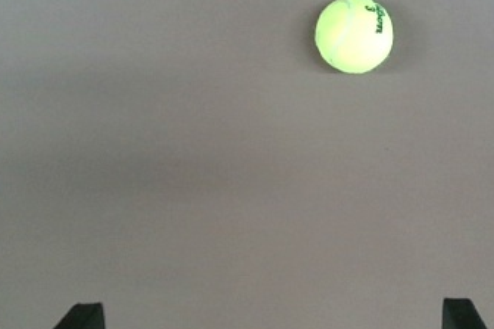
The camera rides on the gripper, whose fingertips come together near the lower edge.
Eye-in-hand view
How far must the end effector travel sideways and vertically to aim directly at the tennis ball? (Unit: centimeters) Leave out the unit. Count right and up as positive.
+4.3, +9.2
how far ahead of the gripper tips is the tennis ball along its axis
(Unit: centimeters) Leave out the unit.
32.5
